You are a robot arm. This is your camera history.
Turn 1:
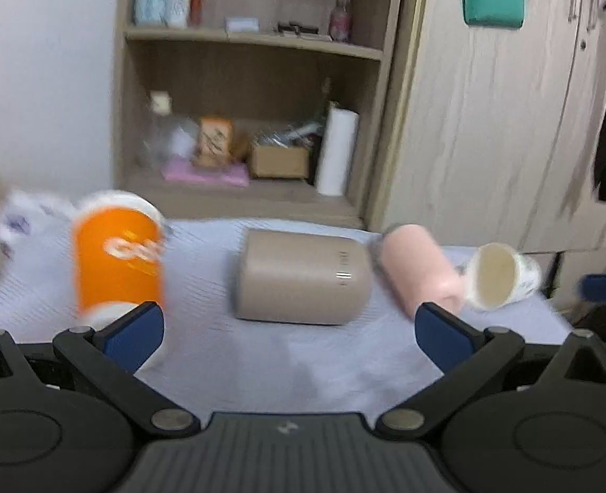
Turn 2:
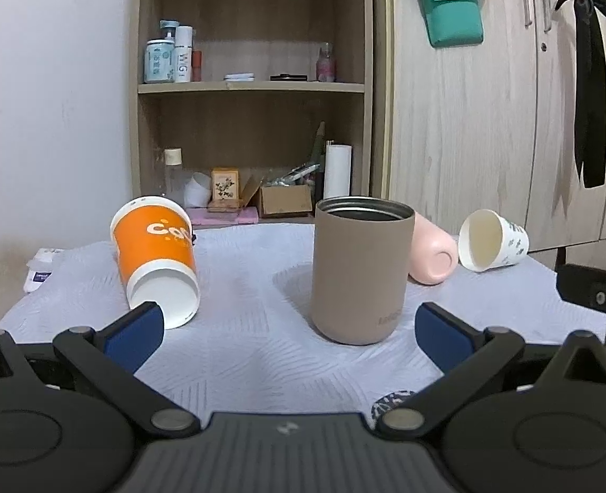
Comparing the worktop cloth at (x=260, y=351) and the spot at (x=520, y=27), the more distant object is the spot at (x=520, y=27).
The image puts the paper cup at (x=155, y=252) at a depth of 31 centimetres.
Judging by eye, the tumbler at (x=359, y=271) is 28 centimetres from the camera.
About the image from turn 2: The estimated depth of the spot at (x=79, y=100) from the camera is 98 centimetres.
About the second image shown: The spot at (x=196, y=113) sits 97 centimetres from the camera.
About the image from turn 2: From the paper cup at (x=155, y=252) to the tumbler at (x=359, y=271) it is 16 centimetres.
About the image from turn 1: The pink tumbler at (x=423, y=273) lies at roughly 36 centimetres from the camera.
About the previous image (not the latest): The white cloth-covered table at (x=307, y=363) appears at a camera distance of 30 centimetres.
